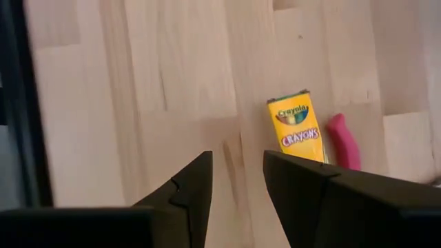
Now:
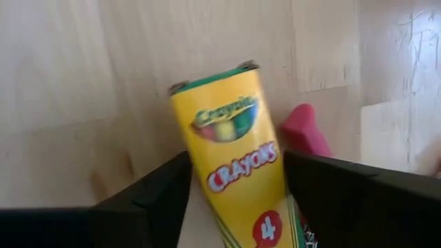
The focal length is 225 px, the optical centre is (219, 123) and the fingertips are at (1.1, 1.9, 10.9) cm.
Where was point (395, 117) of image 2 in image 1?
[416, 124]
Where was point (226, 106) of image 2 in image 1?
[292, 109]
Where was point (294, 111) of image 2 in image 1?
[333, 117]
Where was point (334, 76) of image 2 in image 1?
[360, 96]
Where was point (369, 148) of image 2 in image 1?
[393, 144]
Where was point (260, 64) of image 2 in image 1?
[310, 90]
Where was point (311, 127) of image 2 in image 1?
[342, 126]
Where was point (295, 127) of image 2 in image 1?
[332, 126]
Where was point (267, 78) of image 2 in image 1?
[314, 98]
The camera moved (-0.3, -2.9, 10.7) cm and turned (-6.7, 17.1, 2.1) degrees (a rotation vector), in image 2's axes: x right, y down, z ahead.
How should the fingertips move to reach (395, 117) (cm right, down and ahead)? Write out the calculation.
In image 1: (416, 124)
Lens distortion: small
Corrected for the turn = (416, 124) rotated by (6.7, -17.1, -2.1) degrees = (320, 95)
Disparity in x = 320 - 395 = -75 px
Pixels from centre = 320 - 219 = 101 px
Depth = (focal length × move right - pixels from centre × move ahead) / disparity = (225 × (-0.3) - 101 × 10.7) / (-75) = (-67.5 - 1080.7) / (-75) = -1148.2 / (-75) = 15.3 cm
Right of the camera = (x - centre x) × depth / focal length = (395 - 219) × 15.3 / 225 = 12.0 cm
Down from the camera = (y - centre y) × depth / focal length = (117 - 123) × 15.3 / 225 = -0.4 cm
Offset = (right, down, depth) - fingertips = (12.0, -0.4, 15.3) - (1.1, 1.9, 10.9) = (10.9, -2.3, 4.4) cm
If I closed now, would that point be between the fingertips? no
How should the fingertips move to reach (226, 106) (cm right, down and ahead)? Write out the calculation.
In image 1: (292, 109)
Lens distortion: small, but the parallax is too slight for a reliable depth
Depth by eye ≈ 8.1 cm
Right of the camera = (x - centre x) × depth / focal length = (226 - 219) × 8.1 / 225 = 0.3 cm
Down from the camera = (y - centre y) × depth / focal length = (106 - 123) × 8.1 / 225 = -0.6 cm
Offset = (right, down, depth) - fingertips = (0.3, -0.6, 8.1) - (1.1, 1.9, 10.9) = (-0.8, -2.5, -2.8) cm
If I closed now, would that point be between the fingertips? no
